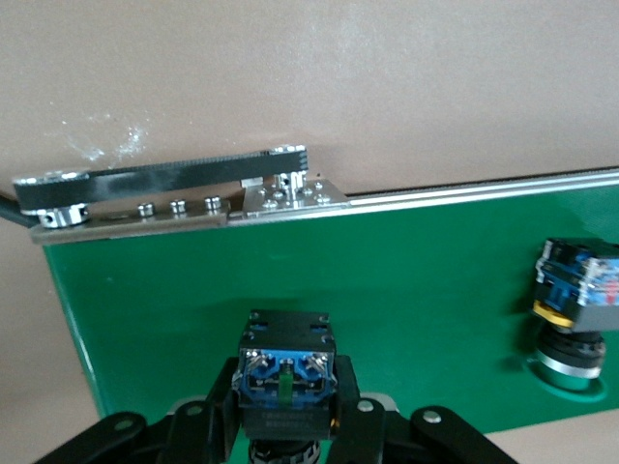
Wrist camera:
- Does the camera see the surface at column 424, row 377 from a shorter distance than the button at column 287, row 380?
- no
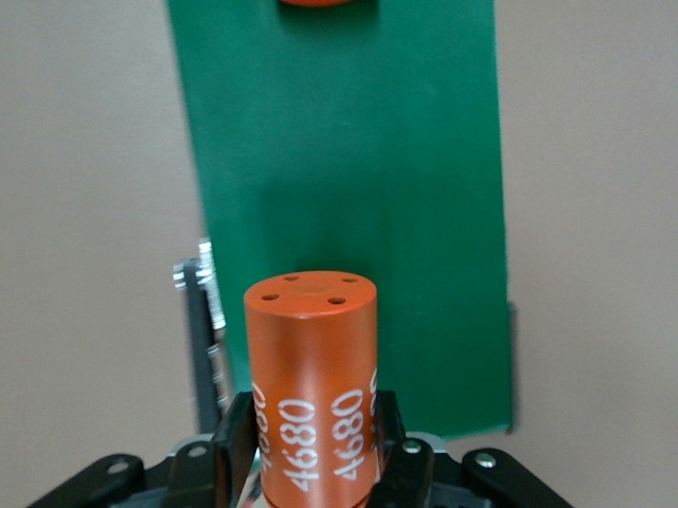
- Does the camera see the orange cylinder at column 314, row 393 from a shorter distance than the surface at column 438, row 125?
- yes
